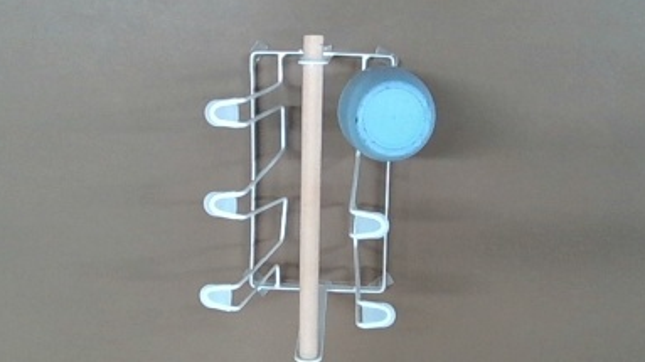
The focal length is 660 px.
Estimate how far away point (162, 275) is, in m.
0.656
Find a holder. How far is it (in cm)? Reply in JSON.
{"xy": [310, 209], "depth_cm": 45.5}
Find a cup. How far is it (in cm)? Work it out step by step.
Pixel: (386, 110)
Endpoints: (337, 114), (437, 114)
Size in the image = 437 - 337 = 100 px
Real size: about 7.4 cm
Depth = focal length * real size / size in the image = 660 * 7.4 / 100 = 48.8 cm
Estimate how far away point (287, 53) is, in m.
0.602
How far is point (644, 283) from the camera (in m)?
0.632
